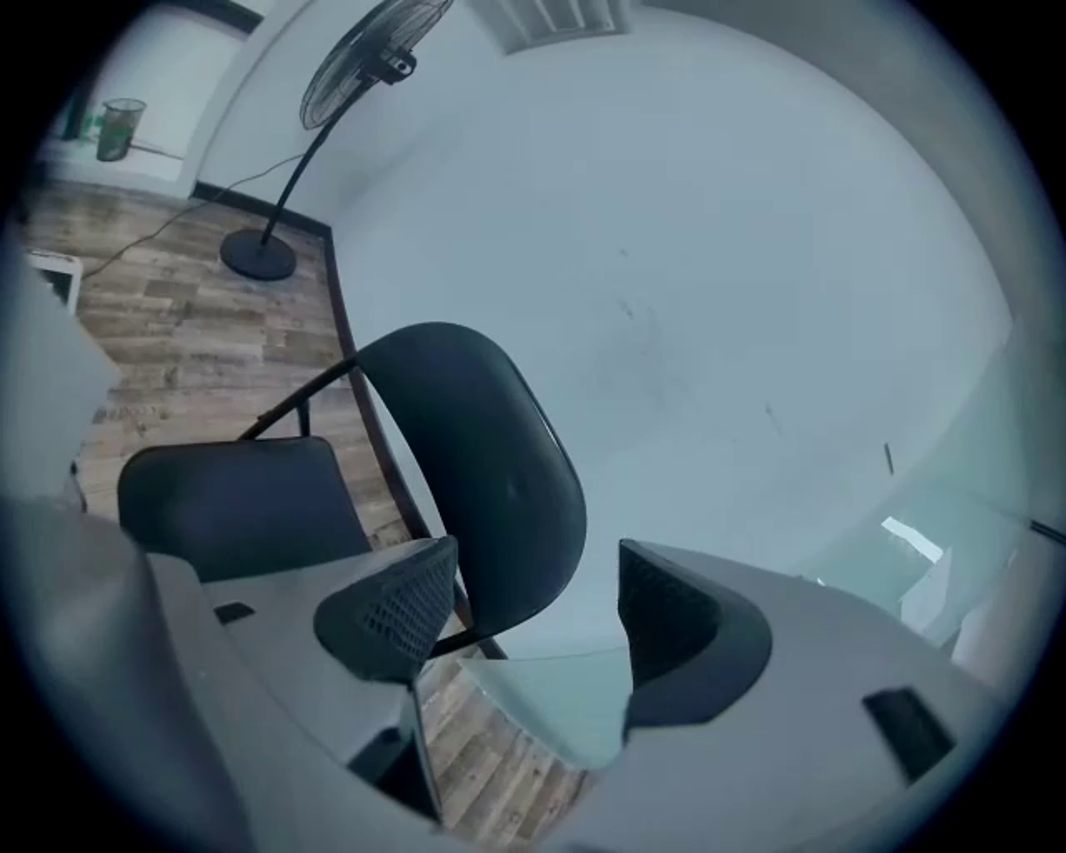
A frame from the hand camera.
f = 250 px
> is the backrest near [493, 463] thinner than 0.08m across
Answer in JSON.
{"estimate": false}
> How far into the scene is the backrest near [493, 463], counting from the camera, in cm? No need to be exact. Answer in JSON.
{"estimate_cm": 29}
